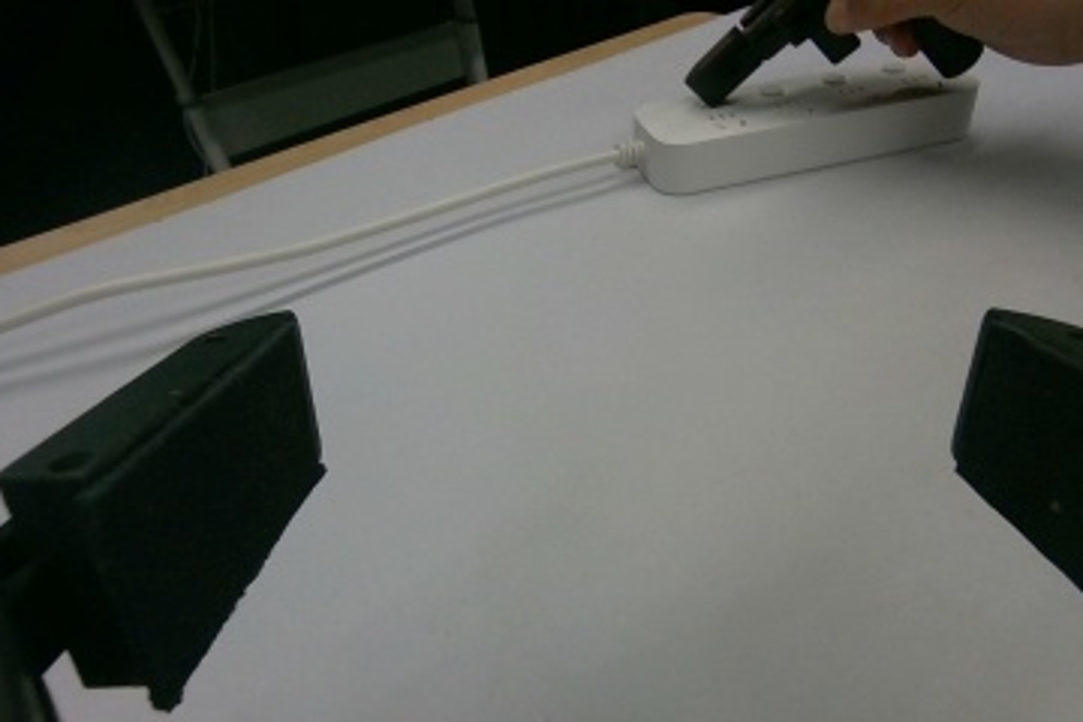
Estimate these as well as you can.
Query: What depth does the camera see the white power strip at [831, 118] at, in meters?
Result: 0.363 m.
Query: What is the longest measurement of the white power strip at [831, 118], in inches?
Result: 7.7 in.
